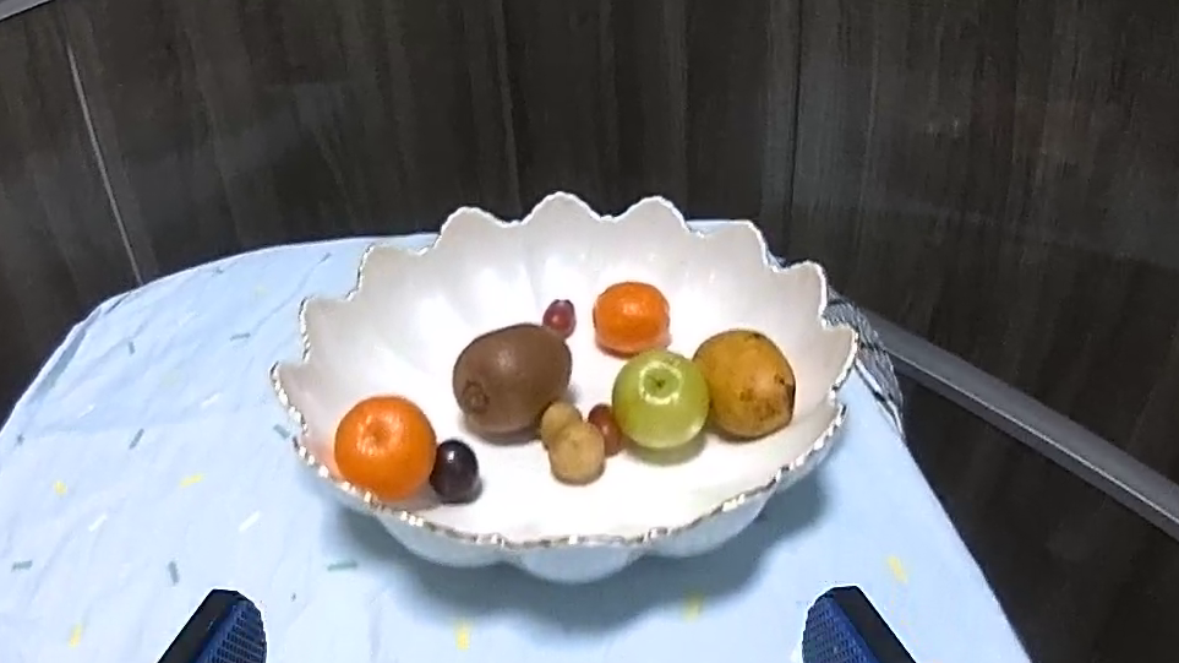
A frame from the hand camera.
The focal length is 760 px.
Prompt: After a 180-degree roll of the camera about its lens axis, is the kiwi pictured to the right or left of the yellow-brown pear? Answer in JSON.
Response: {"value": "right"}

Prompt: If you removed whichever of the kiwi or the yellow-brown pear is further right in the image, which would remain? Answer in JSON.
Response: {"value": "the kiwi"}

Prompt: If I add a logo on one half, which half keeps it off the part of the white scalloped bowl at [792, 302], right or left? Answer in JSON.
Response: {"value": "left"}

